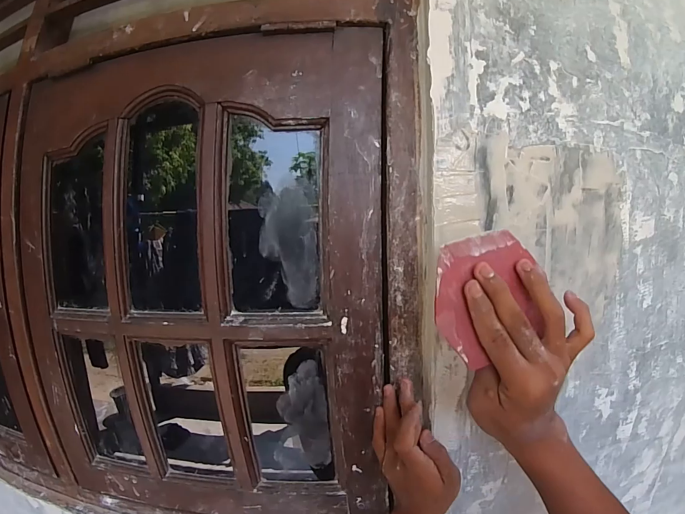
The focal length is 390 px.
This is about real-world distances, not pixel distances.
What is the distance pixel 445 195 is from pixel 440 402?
21.2cm

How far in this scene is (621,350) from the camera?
361mm

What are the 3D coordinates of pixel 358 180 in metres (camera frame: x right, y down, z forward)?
(0.015, -0.077, 0.384)

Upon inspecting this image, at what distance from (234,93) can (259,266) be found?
18.8 cm

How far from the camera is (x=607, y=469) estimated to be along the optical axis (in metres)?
0.379

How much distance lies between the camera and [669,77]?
32.1 centimetres

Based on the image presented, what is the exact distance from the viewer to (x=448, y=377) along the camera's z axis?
1.205ft

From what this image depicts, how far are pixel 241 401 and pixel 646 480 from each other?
0.618 meters

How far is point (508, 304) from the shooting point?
25.8 cm

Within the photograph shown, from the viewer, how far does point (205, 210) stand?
39.2 cm

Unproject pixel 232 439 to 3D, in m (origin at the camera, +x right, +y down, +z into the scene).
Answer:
(-0.140, 0.217, 0.415)

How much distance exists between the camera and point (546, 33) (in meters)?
0.322

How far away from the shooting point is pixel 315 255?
1.324 ft

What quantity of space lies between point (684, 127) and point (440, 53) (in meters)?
0.347

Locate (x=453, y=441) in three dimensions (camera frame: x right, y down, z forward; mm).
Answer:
(116, 204, 375)

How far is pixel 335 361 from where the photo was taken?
1.324 feet

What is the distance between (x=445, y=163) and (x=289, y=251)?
0.182 m

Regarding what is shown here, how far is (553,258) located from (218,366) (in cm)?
38.1
